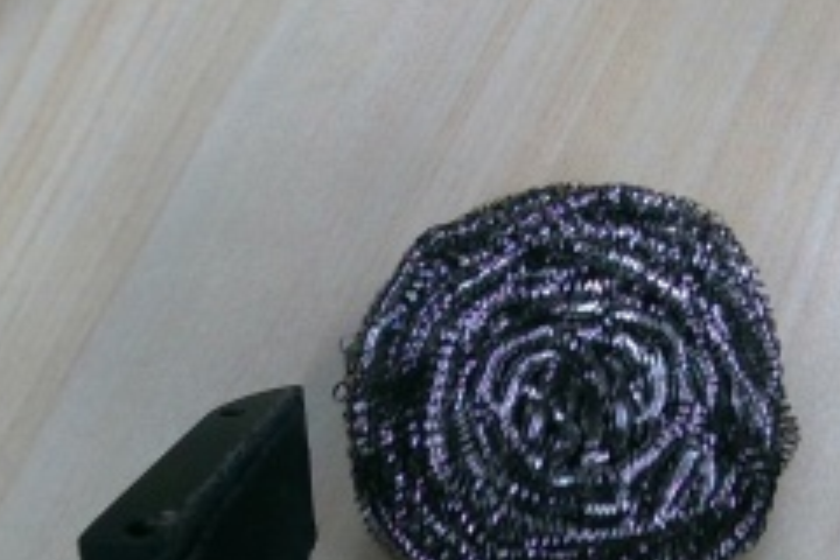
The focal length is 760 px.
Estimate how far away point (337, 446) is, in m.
0.13
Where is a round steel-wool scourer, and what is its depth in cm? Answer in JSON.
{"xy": [572, 428], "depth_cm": 8.7}
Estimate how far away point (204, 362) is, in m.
0.13
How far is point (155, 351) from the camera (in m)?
0.13
